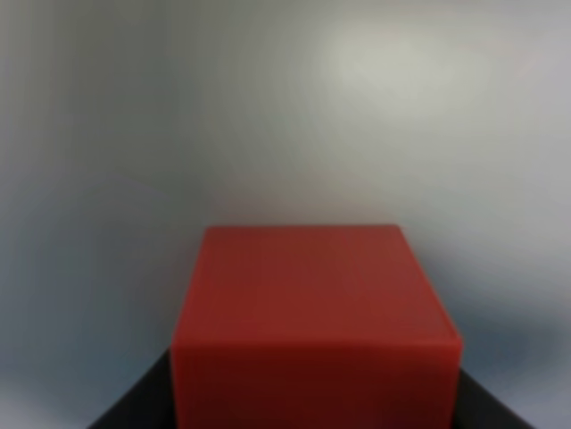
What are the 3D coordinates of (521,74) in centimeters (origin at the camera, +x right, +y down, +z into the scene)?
(4.3, -2.5, 9.9)

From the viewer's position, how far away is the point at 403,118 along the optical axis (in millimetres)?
103

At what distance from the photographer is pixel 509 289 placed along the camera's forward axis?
115mm

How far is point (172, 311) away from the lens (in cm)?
12.0

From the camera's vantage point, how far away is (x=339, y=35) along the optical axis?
0.097 meters

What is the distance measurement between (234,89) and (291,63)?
0.011 metres

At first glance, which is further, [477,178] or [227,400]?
[477,178]

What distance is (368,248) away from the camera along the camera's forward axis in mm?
104

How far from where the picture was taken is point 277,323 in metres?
0.083

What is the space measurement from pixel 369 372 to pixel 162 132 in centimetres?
5.8

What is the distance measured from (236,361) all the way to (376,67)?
2.25 inches

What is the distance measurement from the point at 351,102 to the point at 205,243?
3.9 cm

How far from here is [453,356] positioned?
8.1cm

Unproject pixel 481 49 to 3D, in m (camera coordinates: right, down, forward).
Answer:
(0.035, -0.029, 0.098)

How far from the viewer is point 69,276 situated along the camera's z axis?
117 millimetres

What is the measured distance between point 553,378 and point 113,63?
4.56 inches

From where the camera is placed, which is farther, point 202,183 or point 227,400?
point 202,183

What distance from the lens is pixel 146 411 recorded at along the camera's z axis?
0.082 m

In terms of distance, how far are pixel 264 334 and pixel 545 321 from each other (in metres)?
0.070

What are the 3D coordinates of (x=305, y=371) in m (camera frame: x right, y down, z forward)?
(0.003, 0.024, 0.082)

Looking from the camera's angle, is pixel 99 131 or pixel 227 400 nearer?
pixel 227 400
